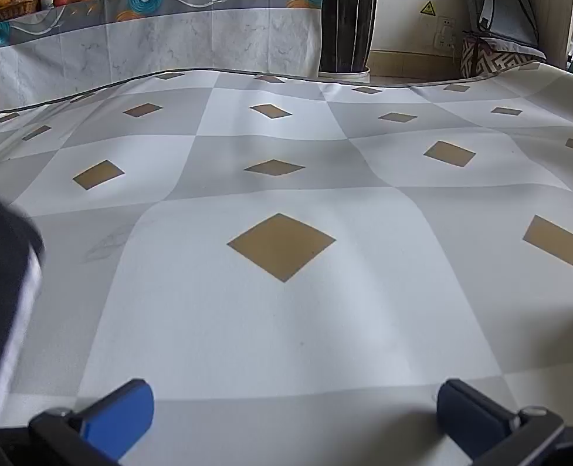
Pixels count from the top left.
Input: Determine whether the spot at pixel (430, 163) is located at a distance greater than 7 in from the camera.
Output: Yes
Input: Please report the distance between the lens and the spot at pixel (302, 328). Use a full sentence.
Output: The camera sees the spot at pixel (302, 328) at a depth of 18.0 cm.
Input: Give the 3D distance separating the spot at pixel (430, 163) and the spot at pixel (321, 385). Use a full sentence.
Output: The distance of the spot at pixel (430, 163) from the spot at pixel (321, 385) is about 29.0 cm.
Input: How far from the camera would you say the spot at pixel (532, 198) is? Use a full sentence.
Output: The camera sees the spot at pixel (532, 198) at a depth of 29.5 cm.
